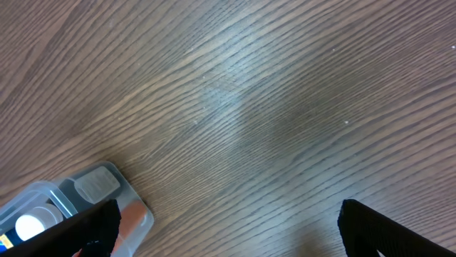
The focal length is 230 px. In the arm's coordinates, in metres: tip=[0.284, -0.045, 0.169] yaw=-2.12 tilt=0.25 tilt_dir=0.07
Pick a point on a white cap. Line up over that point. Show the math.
White cap: at (43, 217)
Where the gripper would land: (249, 123)
Offset right in the image ≈ -0.179 m
Offset up in the image ≈ -0.071 m
Image right, in the arm's axes = (cos(yaw), sin(yaw)) = (cos(-2.12), sin(-2.12)) = (-0.522, -0.853)
Image up, in the arm's axes = (-sin(yaw), cos(yaw)) = (0.853, -0.522)
Move = offset right · image right + offset up · image up = -0.179 · (-0.522, -0.853) + (-0.071) · (0.853, -0.522) = (0.033, 0.190) m
Target = tip + move = (0.284, -0.045) + (0.033, 0.190) = (0.317, 0.145) m
Length of the move = √(0.033² + 0.190²) = 0.193 m
Lined up before the move (within 0.02 m)? 0.193 ≥ 0.02, so no
